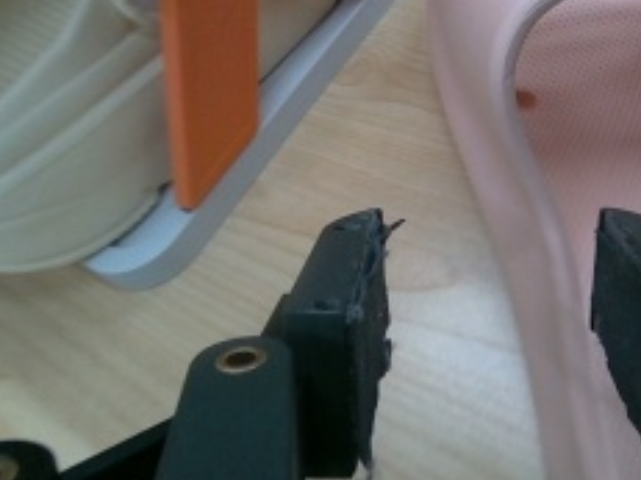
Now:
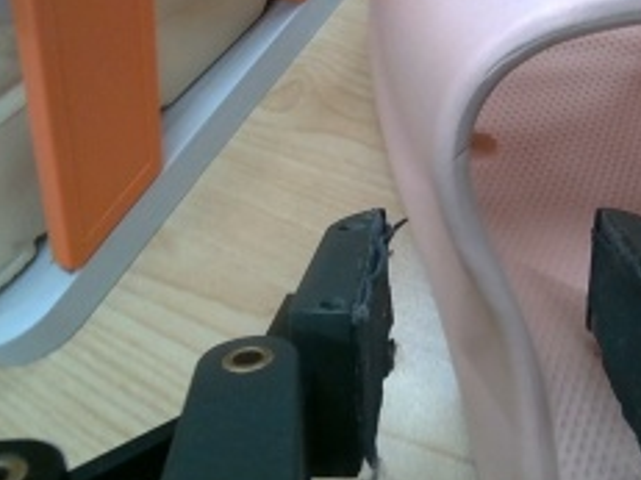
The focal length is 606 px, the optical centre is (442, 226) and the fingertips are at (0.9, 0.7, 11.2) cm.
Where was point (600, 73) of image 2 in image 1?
[623, 39]
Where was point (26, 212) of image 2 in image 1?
[155, 162]
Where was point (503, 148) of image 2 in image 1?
[542, 101]
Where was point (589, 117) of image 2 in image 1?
[613, 75]
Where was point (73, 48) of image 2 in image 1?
[201, 25]
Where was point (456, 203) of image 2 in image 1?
[512, 140]
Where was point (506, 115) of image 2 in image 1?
[543, 75]
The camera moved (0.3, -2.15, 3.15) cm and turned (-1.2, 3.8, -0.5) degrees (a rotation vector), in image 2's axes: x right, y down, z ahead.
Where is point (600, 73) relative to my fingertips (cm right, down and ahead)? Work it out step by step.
Same point in image 1: (623, 39)
Lens distortion: small
With the camera's turn undone = (623, 39) rotated by (1.2, -3.8, 0.5) degrees = (583, 30)
Shift in y = 30 - 73 = -43 px
Pixels from centre = 30 - 226 = -196 px
Depth = (focal length * move down - pixels from centre * move ahead) / shift = (606 * (-2.15) - (-196) * 3.15) / (-43) = (-1302.9 - (-617.4)) / (-43) = -685.5 / (-43) = 15.9 cm
Right of the camera = (x - centre x) * depth / focal length = (600 - 442) * 15.9 / 606 = 4.1 cm
Down from the camera = (y - centre y) * depth / focal length = (73 - 226) * 15.9 / 606 = -4.0 cm
From the fingertips = (right, down, depth) - fingertips = (4.1, -4.0, 15.9) - (0.9, 0.7, 11.2) = (3.2, -4.7, 4.7) cm
Would the fingertips close on that exact spot? no
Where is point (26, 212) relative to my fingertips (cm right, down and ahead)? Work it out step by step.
Same point in image 1: (155, 162)
Lens distortion: small
With the camera's turn undone = (155, 162) rotated by (1.2, -3.8, 0.5) degrees = (104, 144)
Shift in x = 104 - 26 = 78 px
Pixels from centre = 104 - 442 = -338 px
Depth = (focal length * move right - pixels from centre * move ahead) / shift = (606 * 0.3 - (-338) * 3.15) / 78 = (181.8 - (-1064.7)) / 78 = 1246.5 / 78 = 16.0 cm
Right of the camera = (x - centre x) * depth / focal length = (26 - 442) * 16.0 / 606 = -11.0 cm
Down from the camera = (y - centre y) * depth / focal length = (212 - 226) * 16.0 / 606 = -0.4 cm
From the fingertips = (right, down, depth) - fingertips = (-11.0, -0.4, 16.0) - (0.9, 0.7, 11.2) = (-11.9, -1.1, 4.8) cm
Would the fingertips close on that exact spot? no
